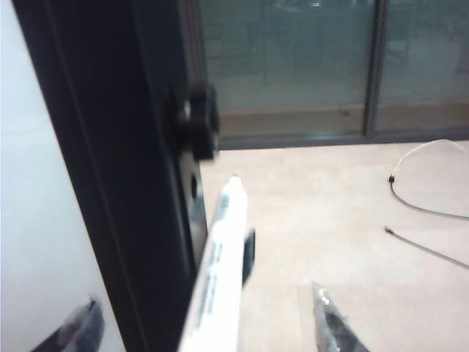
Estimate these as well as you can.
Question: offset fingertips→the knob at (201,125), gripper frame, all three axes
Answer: Left 0.0 in, up 1.9 in and forward 0.8 in

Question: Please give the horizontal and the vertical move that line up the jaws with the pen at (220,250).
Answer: Right 0.1 in and up 0.1 in

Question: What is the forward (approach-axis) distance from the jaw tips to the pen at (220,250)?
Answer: 0.8 in

